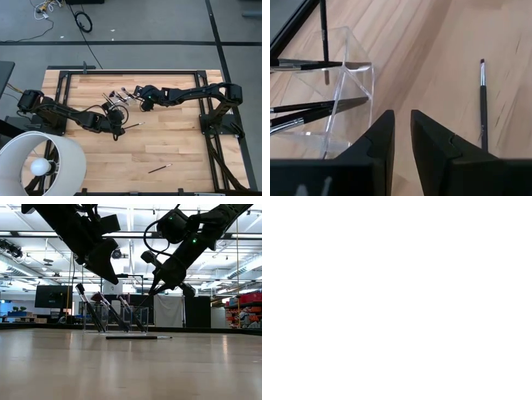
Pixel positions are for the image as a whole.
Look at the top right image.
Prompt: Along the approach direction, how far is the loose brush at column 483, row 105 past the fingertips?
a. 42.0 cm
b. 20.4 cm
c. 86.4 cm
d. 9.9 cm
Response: d. 9.9 cm

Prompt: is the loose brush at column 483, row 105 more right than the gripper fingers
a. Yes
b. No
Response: a. Yes

